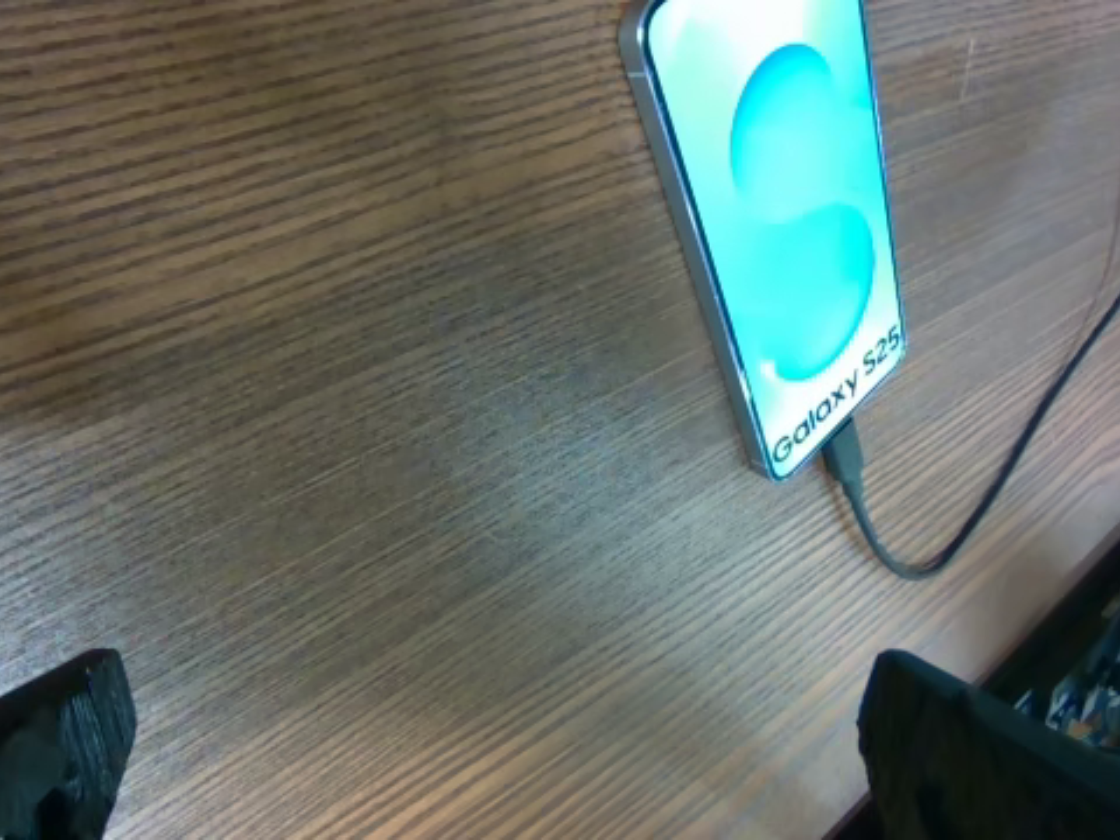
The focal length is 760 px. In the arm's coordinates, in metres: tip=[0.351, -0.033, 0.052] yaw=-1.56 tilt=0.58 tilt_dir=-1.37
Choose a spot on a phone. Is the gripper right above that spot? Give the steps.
Phone: pixel (750, 68)
Spot straight below the gripper: (312, 491)
Gap right in the image ≈ 0.105 m
Gap up in the image ≈ 0.082 m
Image right, in the arm's axes = (cos(yaw), sin(yaw)) = (cos(-1.56), sin(-1.56)) = (0.011, -1.000)
Image up, in the arm's axes = (-sin(yaw), cos(yaw)) = (1.000, 0.011)
Move = gap right × image right + gap up × image up = 0.105 × (0.011, -1.000) + 0.082 × (1.000, 0.011) = (0.083, -0.104) m
Target = tip + move = (0.351, -0.033) + (0.083, -0.104) = (0.434, -0.137) m
Length of the move = √(0.083² + (-0.104)²) = 0.133 m
Lined up (within 0.02 m)? 0.133 ≥ 0.02, so no
